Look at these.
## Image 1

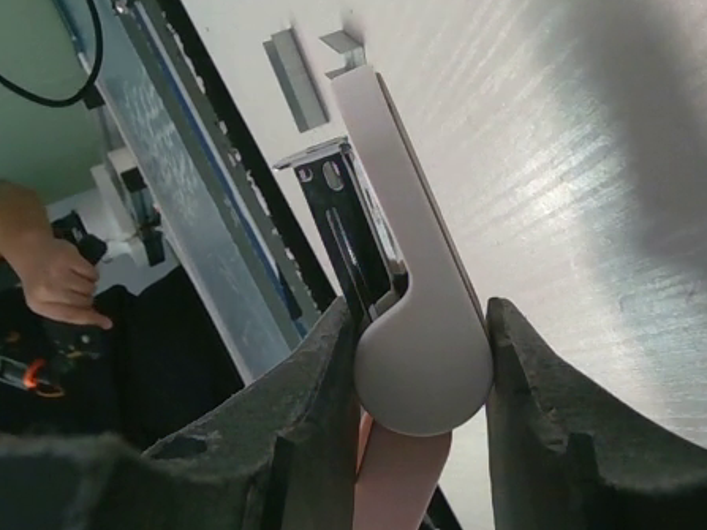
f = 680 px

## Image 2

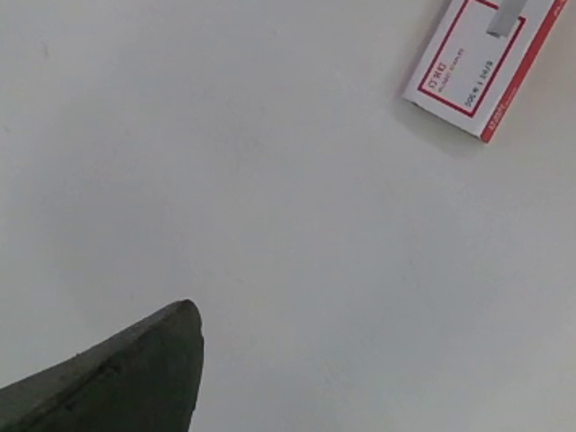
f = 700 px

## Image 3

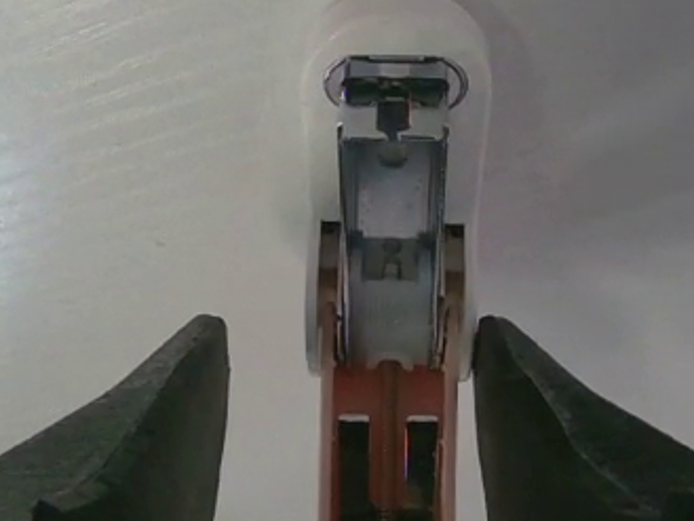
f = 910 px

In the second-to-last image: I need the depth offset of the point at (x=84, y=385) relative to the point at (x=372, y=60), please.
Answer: Approximately -19.5 centimetres
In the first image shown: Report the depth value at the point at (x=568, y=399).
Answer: Approximately 8.7 centimetres
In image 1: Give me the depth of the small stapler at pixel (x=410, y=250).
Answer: Approximately 11.9 centimetres
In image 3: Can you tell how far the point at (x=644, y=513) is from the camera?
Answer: Approximately 7.1 centimetres
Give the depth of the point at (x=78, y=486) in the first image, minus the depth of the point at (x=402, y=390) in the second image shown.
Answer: -24.6 centimetres
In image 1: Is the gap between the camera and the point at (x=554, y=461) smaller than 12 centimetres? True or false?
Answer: True
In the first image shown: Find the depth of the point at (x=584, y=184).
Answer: Approximately 13.2 centimetres
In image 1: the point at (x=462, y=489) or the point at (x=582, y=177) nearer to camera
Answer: The point at (x=582, y=177)
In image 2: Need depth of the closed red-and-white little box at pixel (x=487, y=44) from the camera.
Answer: Approximately 26.9 centimetres
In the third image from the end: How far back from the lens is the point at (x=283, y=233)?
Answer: Approximately 37.8 centimetres
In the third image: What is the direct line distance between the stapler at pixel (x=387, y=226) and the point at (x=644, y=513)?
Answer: Approximately 7.5 centimetres
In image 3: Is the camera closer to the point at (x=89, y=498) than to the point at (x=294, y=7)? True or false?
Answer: True
